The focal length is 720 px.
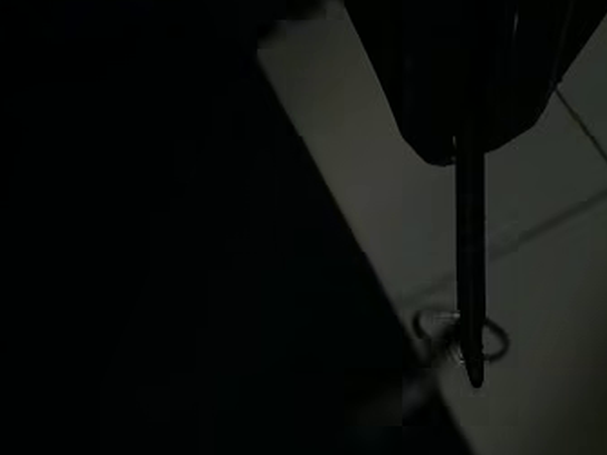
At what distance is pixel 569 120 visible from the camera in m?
0.62

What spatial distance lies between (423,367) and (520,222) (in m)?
0.15

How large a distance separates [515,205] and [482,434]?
0.20 meters

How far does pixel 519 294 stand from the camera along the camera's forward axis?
588mm

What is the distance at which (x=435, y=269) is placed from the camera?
24.53 inches

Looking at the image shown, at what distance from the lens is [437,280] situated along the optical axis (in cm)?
62.1

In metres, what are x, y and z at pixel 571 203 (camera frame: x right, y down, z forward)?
(0.231, -0.020, 0.595)

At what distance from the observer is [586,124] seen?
0.61m

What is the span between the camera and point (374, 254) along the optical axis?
2.136 ft

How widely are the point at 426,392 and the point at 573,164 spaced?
9.28 inches

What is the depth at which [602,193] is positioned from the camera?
589 millimetres

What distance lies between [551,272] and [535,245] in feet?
0.09

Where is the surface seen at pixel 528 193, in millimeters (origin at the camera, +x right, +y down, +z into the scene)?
(197, -30, 611)

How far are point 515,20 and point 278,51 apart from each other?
0.74 m

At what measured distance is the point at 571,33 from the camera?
8.0 centimetres

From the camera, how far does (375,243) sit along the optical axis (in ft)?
2.15

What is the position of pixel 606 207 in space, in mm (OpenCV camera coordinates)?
(258, -17, 585)
